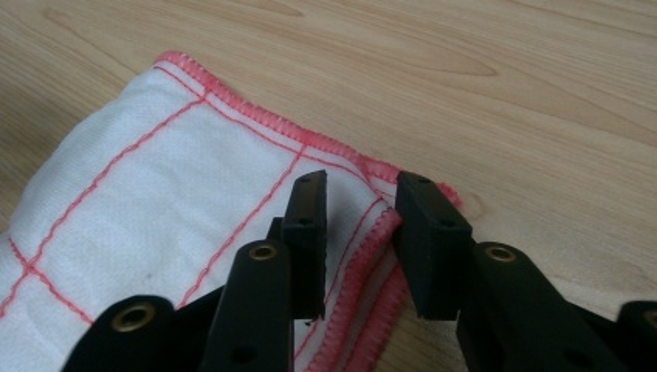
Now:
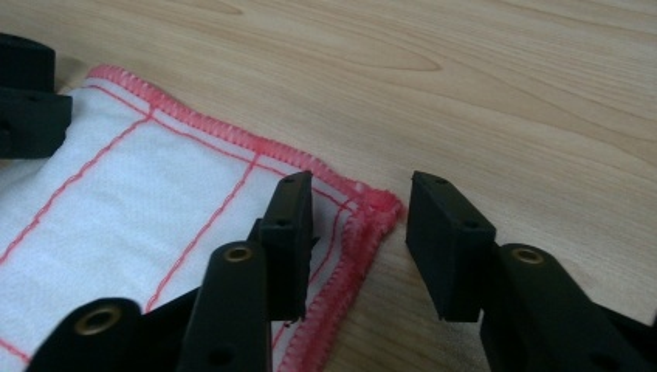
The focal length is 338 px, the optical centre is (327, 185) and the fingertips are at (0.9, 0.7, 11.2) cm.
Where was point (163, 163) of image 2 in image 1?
[216, 145]
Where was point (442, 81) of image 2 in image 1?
[499, 86]
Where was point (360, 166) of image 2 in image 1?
[417, 162]
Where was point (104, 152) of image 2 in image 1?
[161, 127]
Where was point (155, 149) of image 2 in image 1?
[209, 131]
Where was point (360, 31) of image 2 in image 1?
[417, 36]
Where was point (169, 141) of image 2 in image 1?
[222, 125]
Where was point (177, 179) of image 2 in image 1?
[229, 162]
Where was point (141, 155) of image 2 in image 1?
[196, 135]
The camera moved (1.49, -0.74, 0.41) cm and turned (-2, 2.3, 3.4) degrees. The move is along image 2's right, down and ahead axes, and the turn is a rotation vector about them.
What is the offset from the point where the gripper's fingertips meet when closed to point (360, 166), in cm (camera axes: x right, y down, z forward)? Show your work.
In image 1: (417, 162)
Lens distortion: small
Corrected for the turn = (417, 162) rotated by (2, -2.3, -3.4) degrees = (401, 146)
Parallax in x = 401 − 360 = 41 px
Pixels from centre = 401 − 327 = 74 px
Depth = (focal length × move right − pixels from centre × move ahead) ÷ parallax = (338 × 1.49 − 74 × 0.41) ÷ 41 = (503.62 − 30.34) ÷ 41 = 473.28 ÷ 41 = 11.5 cm
Right of the camera = (x − centre x) × depth ÷ focal length = (360 − 327) × 11.5 ÷ 338 = 1.1 cm
Down from the camera = (y − centre y) × depth ÷ focal length = (166 − 185) × 11.5 ÷ 338 = -0.6 cm
From the fingertips = (right, down, depth) − fingertips = (1.1, -0.6, 11.5) − (0.9, 0.7, 11.2) = (0.2, -1.3, 0.3) cm
Between the fingers? maybe
